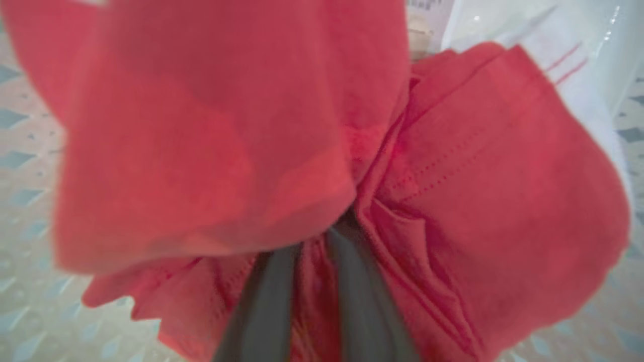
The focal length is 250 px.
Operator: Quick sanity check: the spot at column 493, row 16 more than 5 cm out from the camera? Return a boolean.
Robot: True
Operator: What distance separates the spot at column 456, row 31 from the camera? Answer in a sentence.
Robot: The spot at column 456, row 31 appears at a camera distance of 9.6 cm.
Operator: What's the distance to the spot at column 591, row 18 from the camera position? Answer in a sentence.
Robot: Looking through the camera, the spot at column 591, row 18 is about 8.7 cm away.
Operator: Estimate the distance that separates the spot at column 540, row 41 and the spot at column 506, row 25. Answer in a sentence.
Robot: Measured in 3D, the distance from the spot at column 540, row 41 to the spot at column 506, row 25 is 1.5 cm.
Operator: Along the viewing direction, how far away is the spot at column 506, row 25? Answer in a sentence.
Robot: The image puts the spot at column 506, row 25 at a depth of 9.5 cm.
